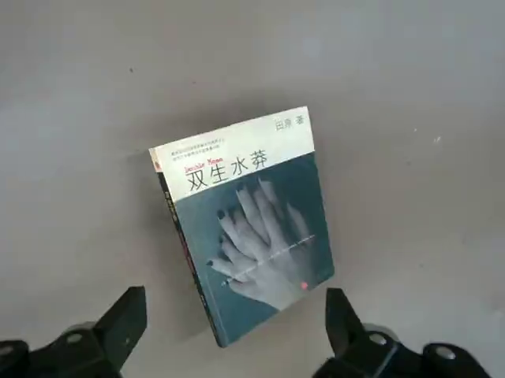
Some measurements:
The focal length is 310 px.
<question>how far to the book at (245, 221) from the fingertips
Report lengths in millimetres. Reply in plain English.</question>
<answer>The Euclidean distance from the gripper fingertips to the book at (245, 221) is 156 millimeters.</answer>
